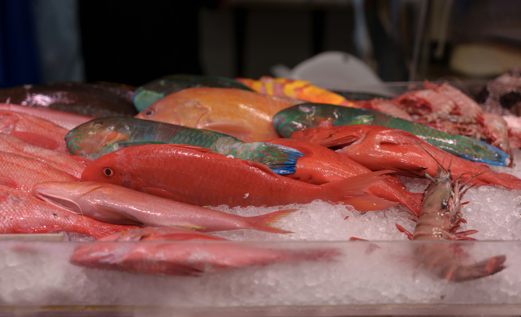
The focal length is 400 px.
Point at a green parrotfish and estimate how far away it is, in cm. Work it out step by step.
Pixel: (169, 133)
Edges: (69, 131), (302, 154)
Size in the image = √((302 − 69)² + (154 − 131)²) = 234 px
Actual size ≈ 31.2 cm
Distance from the camera = focal length × actual size / size in the image = 400 × 31.2 / 234 = 53.3 cm
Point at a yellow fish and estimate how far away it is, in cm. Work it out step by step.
Pixel: (220, 112)
Edges: (137, 113), (303, 102)
Size in the image = √((303 − 137)² + (113 − 102)²) = 166 px
Actual size ≈ 25.7 cm
Distance from the camera = focal length × actual size / size in the image = 400 × 25.7 / 166 = 61.9 cm
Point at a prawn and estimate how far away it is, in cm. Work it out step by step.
Pixel: (446, 229)
Edges: (429, 154), (461, 281)
Size in the image = √((461 − 429)² + (281 − 154)²) = 131 px
Actual size ≈ 13.7 cm
Distance from the camera = focal length × actual size / size in the image = 400 × 13.7 / 131 = 41.8 cm
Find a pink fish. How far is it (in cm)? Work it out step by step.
Pixel: (182, 252)
Edges: (74, 252), (336, 254)
Size in the image = √((336 − 74)² + (254 − 252)²) = 262 px
Actual size ≈ 24.7 cm
Distance from the camera = focal length × actual size / size in the image = 400 × 24.7 / 262 = 37.7 cm
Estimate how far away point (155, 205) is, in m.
0.434
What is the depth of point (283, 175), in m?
0.477
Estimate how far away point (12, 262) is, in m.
0.382
